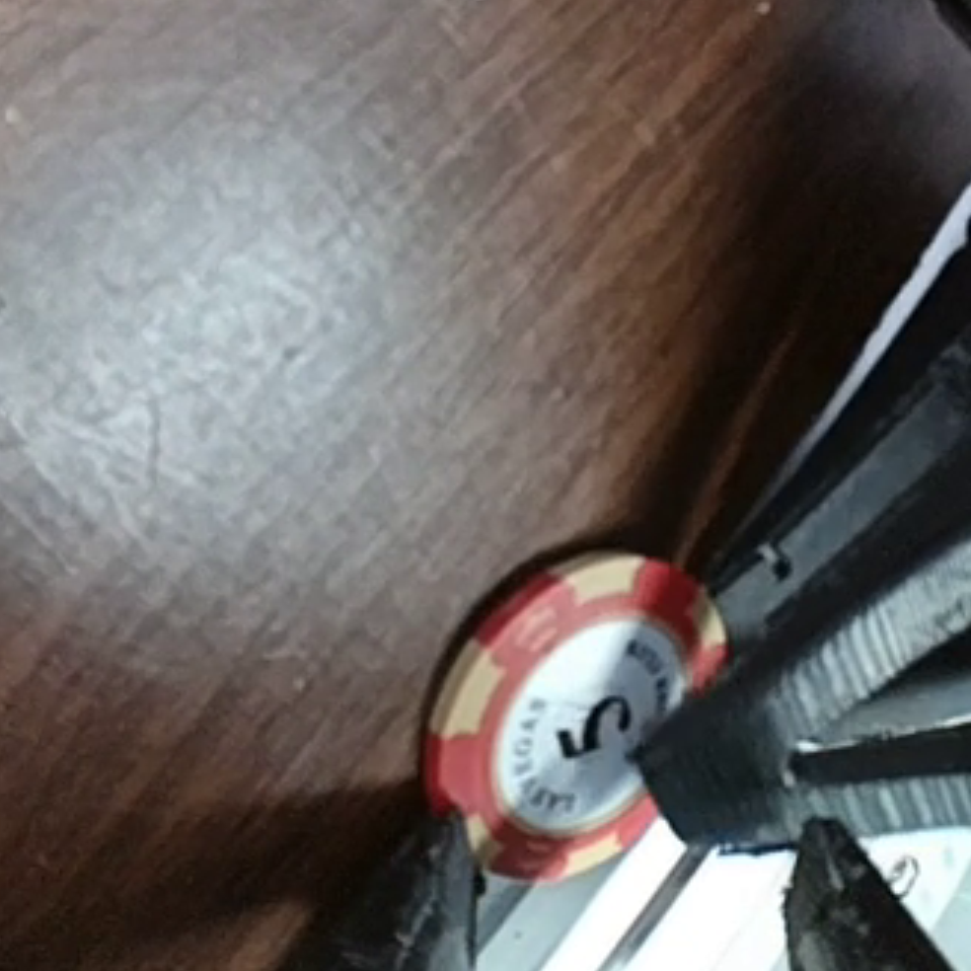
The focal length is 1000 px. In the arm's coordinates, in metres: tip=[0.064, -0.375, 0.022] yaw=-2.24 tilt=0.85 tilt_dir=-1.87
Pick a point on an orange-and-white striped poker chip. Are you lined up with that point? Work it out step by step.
Orange-and-white striped poker chip: at (575, 667)
Where the gripper would land if lowered straight down: (556, 820)
Offset right in the image ≈ 0.003 m
Offset up in the image ≈ 0.019 m
Image right, in the arm's axes = (cos(yaw), sin(yaw)) = (cos(-2.24), sin(-2.24)) = (-0.620, -0.784)
Image up, in the arm's axes = (-sin(yaw), cos(yaw)) = (0.784, -0.620)
Move = offset right × image right + offset up × image up = 0.003 × (-0.620, -0.784) + 0.019 × (0.784, -0.620) = (0.013, -0.014) m
Goal = tip + move = (0.064, -0.375) + (0.013, -0.014) = (0.077, -0.389) m
Distance to move = √(0.013² + (-0.014)²) = 0.019 m
Lined up (within 0.02 m)? 0.019 < 0.02, so yes
